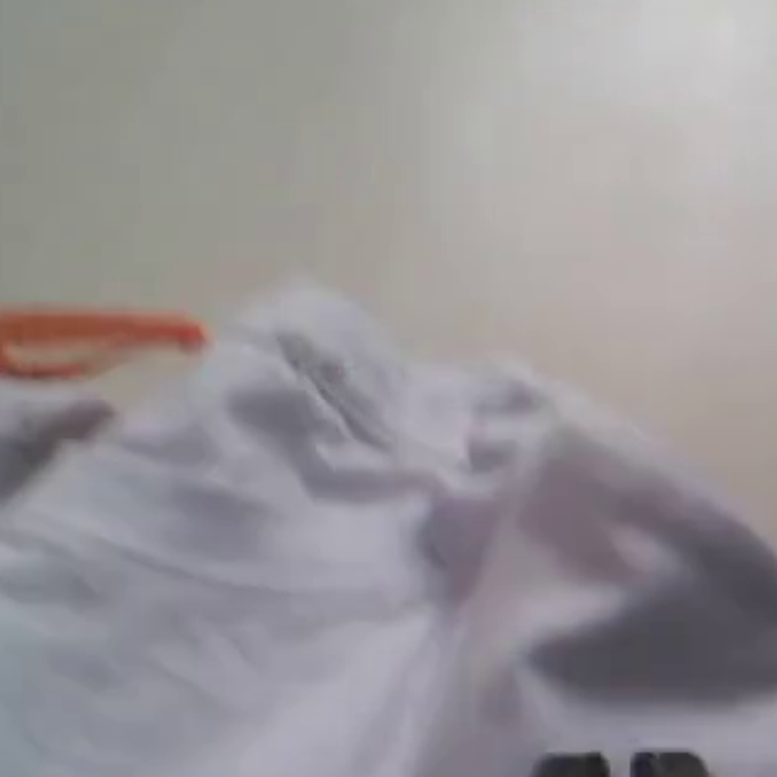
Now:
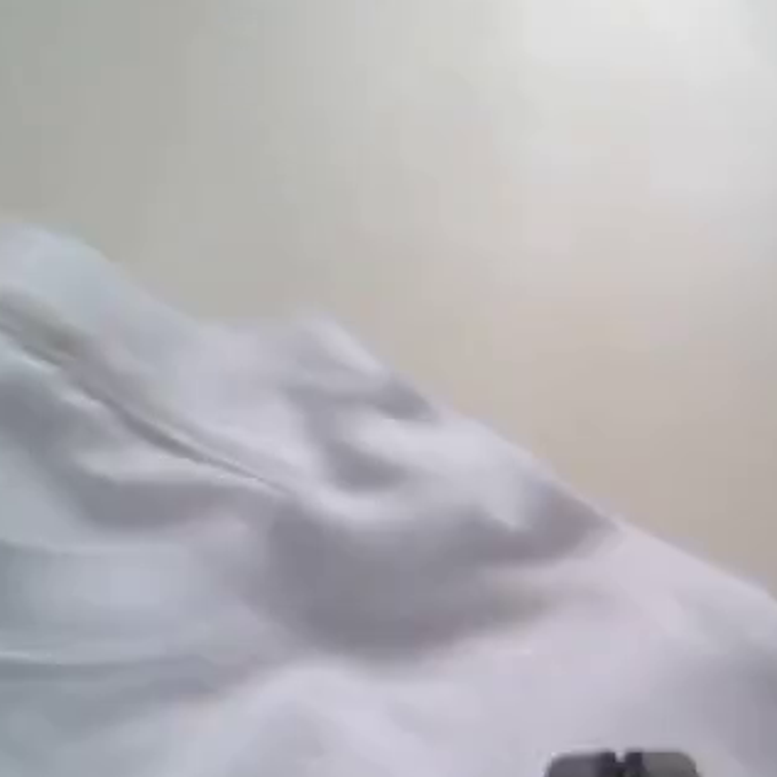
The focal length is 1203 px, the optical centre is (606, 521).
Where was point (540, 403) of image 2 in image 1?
[638, 396]
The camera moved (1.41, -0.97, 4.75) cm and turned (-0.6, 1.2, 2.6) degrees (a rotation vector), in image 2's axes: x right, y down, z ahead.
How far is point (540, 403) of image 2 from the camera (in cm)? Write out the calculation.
Same point in image 1: (638, 396)
Lens distortion: small
Corrected for the turn = (638, 396) rotated by (0.6, -1.2, -2.6) degrees = (607, 383)
Disparity in x = 607 - 540 = 67 px
Pixels from centre = 607 - 606 = 1 px
Depth = (focal length * move right - pixels from centre * move ahead) / disparity = (1203 * 1.41 - 1 * 4.75) / 67 = (1696.23 - 4.75) / 67 = 1691.48 / 67 = 25.2 cm
